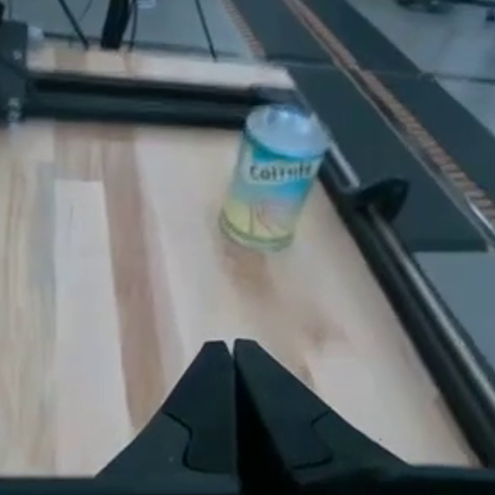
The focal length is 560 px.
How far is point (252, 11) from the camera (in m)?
3.703
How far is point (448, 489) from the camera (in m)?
0.035
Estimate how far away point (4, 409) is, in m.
0.333
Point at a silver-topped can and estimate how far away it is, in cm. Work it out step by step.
Location: (284, 142)
Edges: (249, 246), (296, 107)
Apparent size = √((296 - 249)² + (246 - 107)²) = 147 px
True size ≈ 12.0 cm
Distance from the camera = focal length × true size / apparent size = 560 × 12.0 / 147 = 45.7 cm
